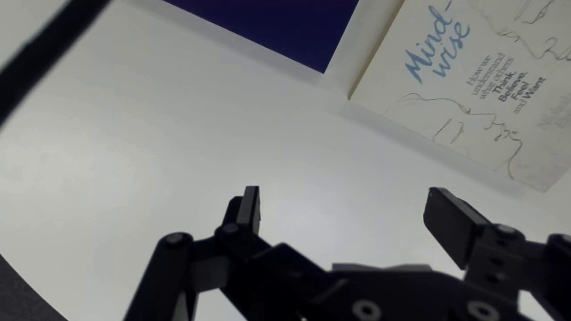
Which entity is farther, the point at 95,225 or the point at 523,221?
the point at 95,225

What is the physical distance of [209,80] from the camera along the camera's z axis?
336 millimetres

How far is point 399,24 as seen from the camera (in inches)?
11.29

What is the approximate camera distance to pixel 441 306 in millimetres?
75

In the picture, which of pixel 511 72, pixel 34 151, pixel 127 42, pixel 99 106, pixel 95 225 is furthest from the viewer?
pixel 95 225

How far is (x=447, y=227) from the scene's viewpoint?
0.137 m

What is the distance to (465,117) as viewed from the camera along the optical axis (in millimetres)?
298

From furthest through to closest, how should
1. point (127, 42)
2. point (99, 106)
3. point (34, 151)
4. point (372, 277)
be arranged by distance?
1. point (34, 151)
2. point (99, 106)
3. point (127, 42)
4. point (372, 277)

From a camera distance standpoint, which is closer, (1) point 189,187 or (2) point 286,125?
(2) point 286,125

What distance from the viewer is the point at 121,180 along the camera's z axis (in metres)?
0.397

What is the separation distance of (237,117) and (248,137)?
0.026 metres

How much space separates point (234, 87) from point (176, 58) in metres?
0.069

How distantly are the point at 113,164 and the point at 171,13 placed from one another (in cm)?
20.1

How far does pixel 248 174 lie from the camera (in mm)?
372

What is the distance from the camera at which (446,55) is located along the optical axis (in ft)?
0.927

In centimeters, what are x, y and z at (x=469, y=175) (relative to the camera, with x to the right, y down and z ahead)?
(21.0, 1.7, 34.0)

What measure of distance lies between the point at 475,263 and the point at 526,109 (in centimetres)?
27.1

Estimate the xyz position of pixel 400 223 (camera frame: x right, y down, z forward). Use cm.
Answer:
(14.6, 7.7, 37.2)

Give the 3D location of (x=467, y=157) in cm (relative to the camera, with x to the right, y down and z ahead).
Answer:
(20.3, -0.3, 33.3)

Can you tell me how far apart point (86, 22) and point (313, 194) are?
0.316 metres

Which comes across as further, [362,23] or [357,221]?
[357,221]

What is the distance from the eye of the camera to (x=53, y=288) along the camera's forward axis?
0.484 meters

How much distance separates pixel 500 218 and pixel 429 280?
1.135 feet
